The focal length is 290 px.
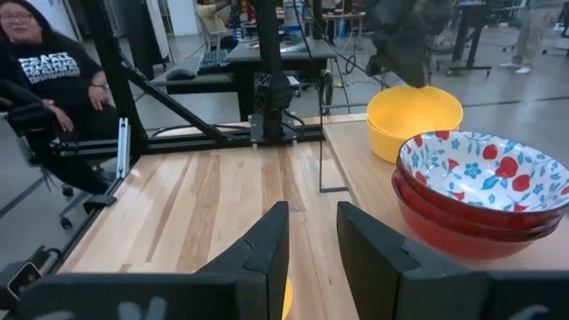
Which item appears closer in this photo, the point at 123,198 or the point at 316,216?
the point at 316,216

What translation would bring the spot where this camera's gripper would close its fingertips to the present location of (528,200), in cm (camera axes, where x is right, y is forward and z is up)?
(18.7, 12.2, -1.3)

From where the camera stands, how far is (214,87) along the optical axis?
1.234 metres

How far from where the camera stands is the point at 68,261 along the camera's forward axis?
459 mm

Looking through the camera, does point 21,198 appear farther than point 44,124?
Yes

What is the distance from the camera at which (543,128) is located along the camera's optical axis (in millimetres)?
2763

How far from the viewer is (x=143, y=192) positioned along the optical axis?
0.621 metres

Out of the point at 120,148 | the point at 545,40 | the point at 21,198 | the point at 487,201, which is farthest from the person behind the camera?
the point at 545,40

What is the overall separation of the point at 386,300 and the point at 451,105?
15.34 inches

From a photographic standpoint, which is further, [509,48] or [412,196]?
[509,48]

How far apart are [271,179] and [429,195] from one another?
1.502 feet

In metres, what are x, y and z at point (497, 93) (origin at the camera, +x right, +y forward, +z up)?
(2.720, 3.654, 0.875)

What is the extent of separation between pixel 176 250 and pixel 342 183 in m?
0.348

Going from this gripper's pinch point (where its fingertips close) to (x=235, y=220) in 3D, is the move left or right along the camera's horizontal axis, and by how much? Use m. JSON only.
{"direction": "left", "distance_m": 0.103}

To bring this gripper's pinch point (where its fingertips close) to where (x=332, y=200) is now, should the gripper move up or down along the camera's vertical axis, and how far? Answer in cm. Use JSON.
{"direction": "down", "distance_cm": 5.7}

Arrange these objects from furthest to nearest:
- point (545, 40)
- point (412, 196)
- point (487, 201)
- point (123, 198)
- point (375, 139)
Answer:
point (545, 40), point (123, 198), point (375, 139), point (487, 201), point (412, 196)

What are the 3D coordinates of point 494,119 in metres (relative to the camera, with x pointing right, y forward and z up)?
(2.200, 2.995, 0.446)

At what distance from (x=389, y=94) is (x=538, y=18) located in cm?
570.0

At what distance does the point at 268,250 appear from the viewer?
0.223 ft

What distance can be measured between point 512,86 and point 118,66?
478.9cm

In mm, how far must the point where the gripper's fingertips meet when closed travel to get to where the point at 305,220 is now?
422

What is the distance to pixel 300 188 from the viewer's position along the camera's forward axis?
605mm

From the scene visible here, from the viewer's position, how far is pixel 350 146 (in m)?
0.444

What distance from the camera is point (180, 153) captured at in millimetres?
771

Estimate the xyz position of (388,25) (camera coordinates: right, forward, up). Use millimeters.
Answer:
(138, 384, 184)

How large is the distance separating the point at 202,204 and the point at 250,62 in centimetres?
78.1

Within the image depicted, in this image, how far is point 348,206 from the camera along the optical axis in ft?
0.326
